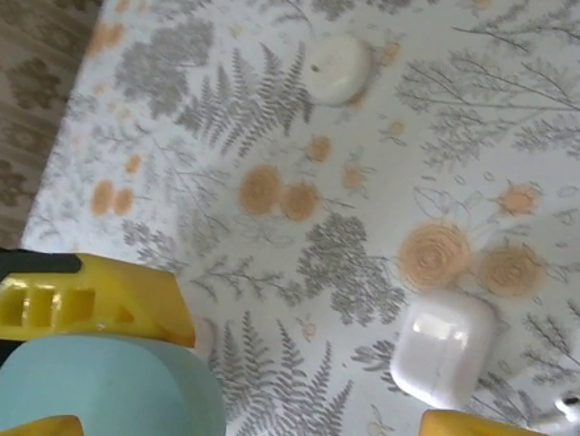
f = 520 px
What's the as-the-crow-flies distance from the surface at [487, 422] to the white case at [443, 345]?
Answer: 18.7 centimetres
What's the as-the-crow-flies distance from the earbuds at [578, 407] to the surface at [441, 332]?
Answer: 6.6 centimetres
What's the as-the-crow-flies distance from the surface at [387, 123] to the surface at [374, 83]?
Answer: 3.3 centimetres
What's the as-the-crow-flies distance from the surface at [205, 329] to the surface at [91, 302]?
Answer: 26.2 centimetres
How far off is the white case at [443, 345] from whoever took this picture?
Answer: 26.4 centimetres
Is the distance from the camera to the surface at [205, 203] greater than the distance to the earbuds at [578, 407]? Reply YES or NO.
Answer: YES
